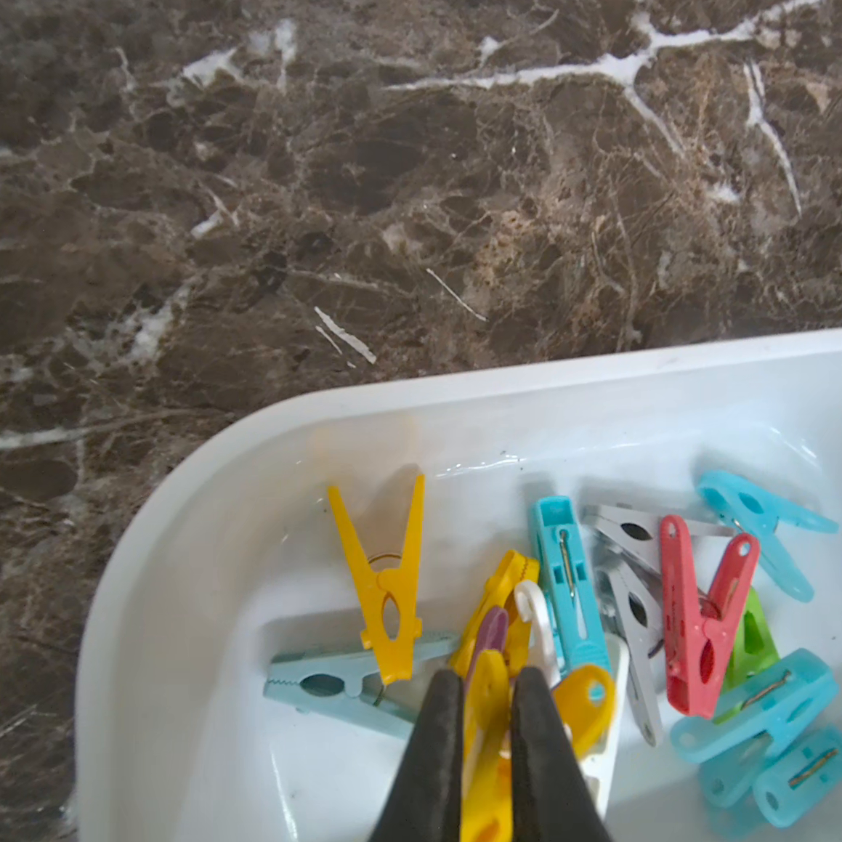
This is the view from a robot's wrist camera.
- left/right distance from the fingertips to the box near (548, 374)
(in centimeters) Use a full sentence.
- The horizontal offset in the image from the tool tip to the box near (548, 374) is 1.4 cm right.
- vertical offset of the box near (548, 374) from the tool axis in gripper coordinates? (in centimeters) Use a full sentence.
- The up/down move of the end effector in its own frame that lines it up with the box near (548, 374) is 4.8 cm up.
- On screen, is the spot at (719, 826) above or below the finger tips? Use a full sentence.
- In the photo, the spot at (719, 826) is below the finger tips.
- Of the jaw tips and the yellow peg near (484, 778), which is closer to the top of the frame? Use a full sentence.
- The jaw tips are closer to the top edge than the yellow peg near (484, 778).
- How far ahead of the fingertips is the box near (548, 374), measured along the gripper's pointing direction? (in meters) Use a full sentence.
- The remaining forward travel before the fingers are even with the box near (548, 374) is 0.039 m.
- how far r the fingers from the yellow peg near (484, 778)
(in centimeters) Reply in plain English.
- Straight-line range from the fingertips to the yellow peg near (484, 778): 1.3 cm.
